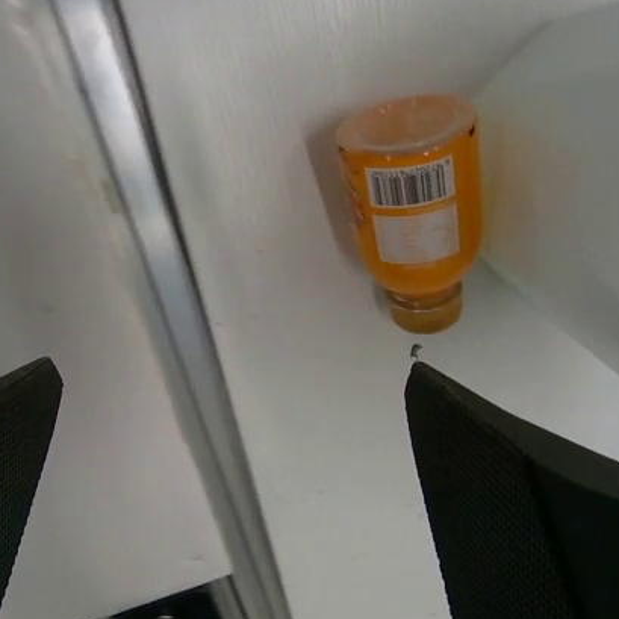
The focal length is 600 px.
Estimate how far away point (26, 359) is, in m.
0.305
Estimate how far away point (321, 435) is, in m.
0.368
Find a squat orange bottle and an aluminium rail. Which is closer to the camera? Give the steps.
Squat orange bottle: pixel (413, 208), depth ≈ 25.4 cm
Aluminium rail: pixel (149, 283), depth ≈ 30.8 cm
Comparison: 25.4 < 30.8
Closer to the camera: squat orange bottle
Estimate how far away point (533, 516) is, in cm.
8.1
